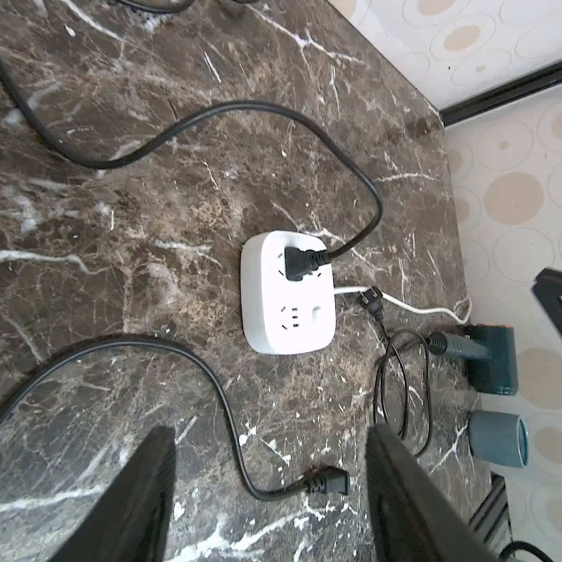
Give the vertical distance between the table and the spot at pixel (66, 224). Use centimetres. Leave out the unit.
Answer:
0.0
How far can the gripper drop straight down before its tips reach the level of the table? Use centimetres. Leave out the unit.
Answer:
15.8
